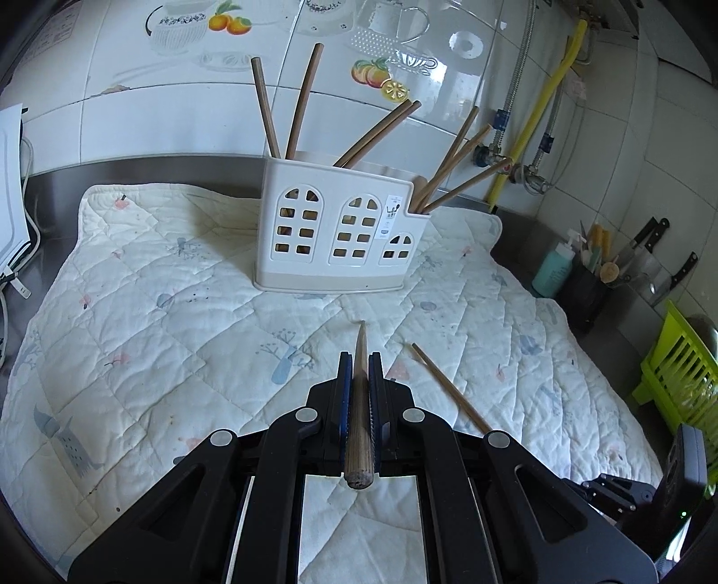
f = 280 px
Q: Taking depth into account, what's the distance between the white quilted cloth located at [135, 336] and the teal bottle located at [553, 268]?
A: My estimate is 68.9 centimeters.
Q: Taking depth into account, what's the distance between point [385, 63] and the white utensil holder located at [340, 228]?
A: My estimate is 28.8 centimeters.
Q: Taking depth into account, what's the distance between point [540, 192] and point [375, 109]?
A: My estimate is 37.2 centimeters.
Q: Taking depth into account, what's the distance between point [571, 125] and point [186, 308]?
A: My estimate is 86.6 centimeters.
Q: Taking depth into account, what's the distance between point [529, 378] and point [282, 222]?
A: My estimate is 32.5 centimeters.
